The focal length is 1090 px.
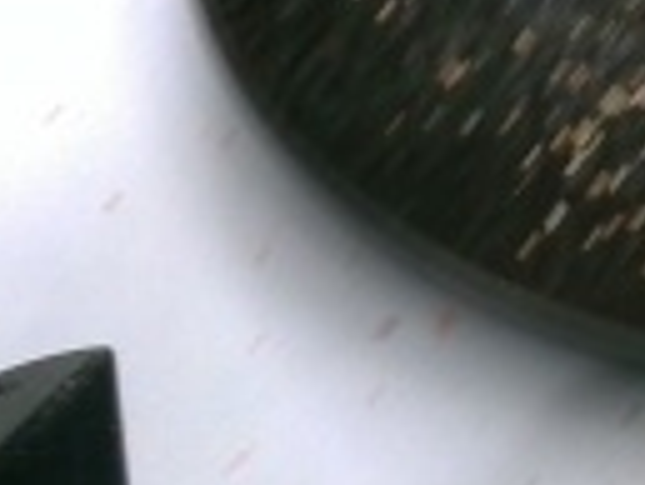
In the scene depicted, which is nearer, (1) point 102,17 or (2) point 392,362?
(2) point 392,362

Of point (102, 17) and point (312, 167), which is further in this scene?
point (102, 17)

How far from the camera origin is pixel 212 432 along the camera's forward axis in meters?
0.17

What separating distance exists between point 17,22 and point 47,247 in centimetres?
5.4

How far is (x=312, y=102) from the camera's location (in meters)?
0.18

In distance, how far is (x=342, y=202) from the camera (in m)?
0.16

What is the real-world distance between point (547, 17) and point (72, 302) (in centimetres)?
9.8

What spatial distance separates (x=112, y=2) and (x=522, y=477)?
125 mm

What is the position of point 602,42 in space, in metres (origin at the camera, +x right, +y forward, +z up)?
(0.052, 0.197, 0.037)

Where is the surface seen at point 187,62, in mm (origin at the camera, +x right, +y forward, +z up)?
(-24, 214, 34)

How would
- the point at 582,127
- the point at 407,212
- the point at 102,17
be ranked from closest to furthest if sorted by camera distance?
the point at 407,212 < the point at 582,127 < the point at 102,17

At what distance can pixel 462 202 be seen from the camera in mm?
168

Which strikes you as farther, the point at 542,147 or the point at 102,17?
the point at 102,17

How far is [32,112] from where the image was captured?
209mm

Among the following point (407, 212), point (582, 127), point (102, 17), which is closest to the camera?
point (407, 212)

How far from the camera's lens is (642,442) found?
16.2 cm

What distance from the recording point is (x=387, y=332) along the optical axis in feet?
0.58

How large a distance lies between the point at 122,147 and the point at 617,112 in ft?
0.29

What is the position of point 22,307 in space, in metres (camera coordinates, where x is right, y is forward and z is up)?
(-0.048, 0.185, -0.011)

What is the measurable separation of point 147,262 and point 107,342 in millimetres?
16

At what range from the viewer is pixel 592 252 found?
16.1 cm

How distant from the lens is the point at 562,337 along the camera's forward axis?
17.3cm

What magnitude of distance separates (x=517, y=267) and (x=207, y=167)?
0.07 metres
